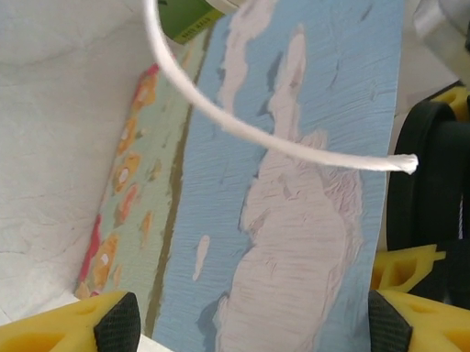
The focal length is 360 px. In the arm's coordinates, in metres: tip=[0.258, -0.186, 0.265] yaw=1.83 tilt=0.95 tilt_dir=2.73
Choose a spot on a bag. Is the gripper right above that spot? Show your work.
Bag: pixel (283, 182)
Where the gripper would land: (40, 277)
Gap right in the image ≈ 0.027 m
Gap up in the image ≈ 0.039 m
Image right, in the arm's axes = (cos(yaw), sin(yaw)) = (cos(1.83), sin(1.83)) = (-0.256, 0.967)
Image up, in the arm's axes = (-sin(yaw), cos(yaw)) = (-0.967, -0.256)
Move = gap right × image right + gap up × image up = 0.027 × (-0.256, 0.967) + 0.039 × (-0.967, -0.256) = (-0.045, 0.016) m
Goal = tip + move = (0.258, -0.186) + (-0.045, 0.016) = (0.213, -0.170) m
Length of the move = √((-0.045)² + 0.016²) = 0.048 m
Lined up (within 0.02 m)? 0.048 ≥ 0.02, so no
